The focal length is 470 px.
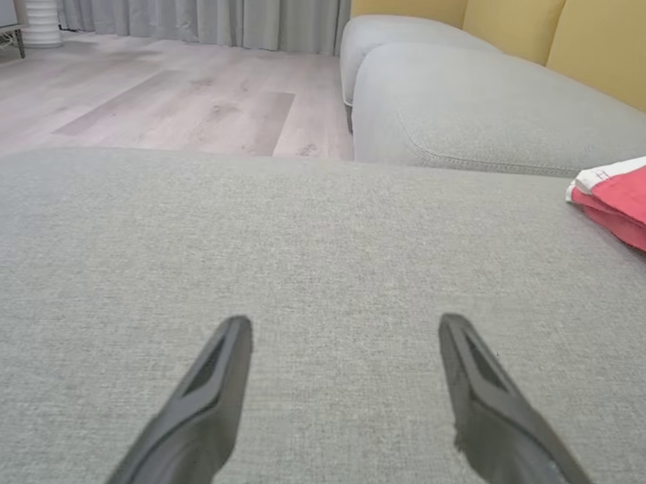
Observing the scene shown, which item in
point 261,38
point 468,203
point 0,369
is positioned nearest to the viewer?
point 0,369

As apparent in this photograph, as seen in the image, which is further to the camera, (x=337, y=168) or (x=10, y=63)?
(x=10, y=63)

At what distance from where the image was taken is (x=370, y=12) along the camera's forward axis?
8.969 feet

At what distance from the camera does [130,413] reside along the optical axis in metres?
0.178

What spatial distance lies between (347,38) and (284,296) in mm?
2301

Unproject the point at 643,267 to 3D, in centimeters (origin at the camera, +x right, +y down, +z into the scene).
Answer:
(20.4, 1.5, 28.9)

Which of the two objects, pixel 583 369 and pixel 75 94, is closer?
pixel 583 369

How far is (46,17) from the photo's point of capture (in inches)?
112.53

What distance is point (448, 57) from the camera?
4.014ft

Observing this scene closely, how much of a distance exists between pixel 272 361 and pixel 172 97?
213.7 cm

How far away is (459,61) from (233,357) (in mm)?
1235

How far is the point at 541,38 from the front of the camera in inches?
64.23

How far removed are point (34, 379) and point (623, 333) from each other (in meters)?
0.276

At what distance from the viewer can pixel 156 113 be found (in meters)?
1.898

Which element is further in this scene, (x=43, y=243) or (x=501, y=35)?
(x=501, y=35)

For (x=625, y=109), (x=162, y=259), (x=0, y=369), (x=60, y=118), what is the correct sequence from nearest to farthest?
(x=0, y=369), (x=162, y=259), (x=625, y=109), (x=60, y=118)

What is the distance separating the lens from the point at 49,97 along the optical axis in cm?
198.1

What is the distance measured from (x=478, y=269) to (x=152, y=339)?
18.2cm

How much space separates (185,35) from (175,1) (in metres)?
0.217

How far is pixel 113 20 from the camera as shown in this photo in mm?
3565

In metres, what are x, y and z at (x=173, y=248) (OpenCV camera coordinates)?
(-0.087, 0.004, 0.280)

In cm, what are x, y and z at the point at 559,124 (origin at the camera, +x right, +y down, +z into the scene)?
(35.9, -17.8, 71.6)

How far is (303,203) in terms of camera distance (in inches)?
13.52
